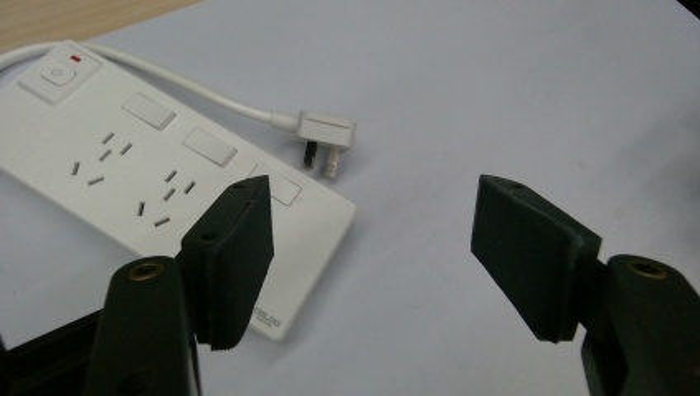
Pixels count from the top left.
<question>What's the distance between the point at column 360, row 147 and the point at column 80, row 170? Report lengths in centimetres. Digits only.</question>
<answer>16.8</answer>
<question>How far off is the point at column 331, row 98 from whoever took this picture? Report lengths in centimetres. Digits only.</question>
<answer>26.3</answer>
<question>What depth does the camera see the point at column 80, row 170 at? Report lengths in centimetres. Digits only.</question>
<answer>19.6</answer>
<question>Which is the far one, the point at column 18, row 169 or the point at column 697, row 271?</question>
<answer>point at column 697, row 271</answer>
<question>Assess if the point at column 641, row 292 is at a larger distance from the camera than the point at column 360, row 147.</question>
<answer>no</answer>
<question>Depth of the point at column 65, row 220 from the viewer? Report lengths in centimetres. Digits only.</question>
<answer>20.7</answer>
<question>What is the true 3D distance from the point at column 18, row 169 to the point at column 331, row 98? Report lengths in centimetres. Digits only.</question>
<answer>18.9</answer>
